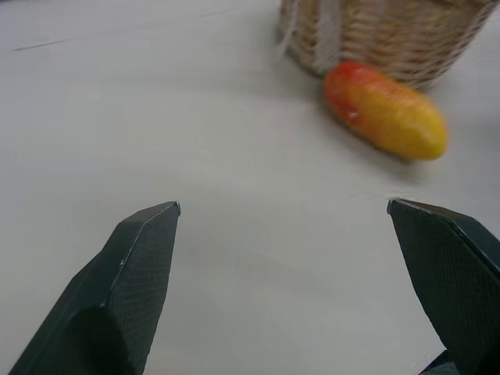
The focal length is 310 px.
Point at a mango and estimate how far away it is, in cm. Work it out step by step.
Pixel: (385, 112)
Edge pixels: (324, 79), (446, 146)
Size in the image = √((446 − 324)² + (146 − 79)²) = 139 px
True size ≈ 11.5 cm
Depth = focal length × true size ÷ size in the image = 310 × 11.5 ÷ 139 = 25.6 cm
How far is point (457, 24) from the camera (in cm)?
24.5
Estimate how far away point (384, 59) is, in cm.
26.2
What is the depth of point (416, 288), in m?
0.084
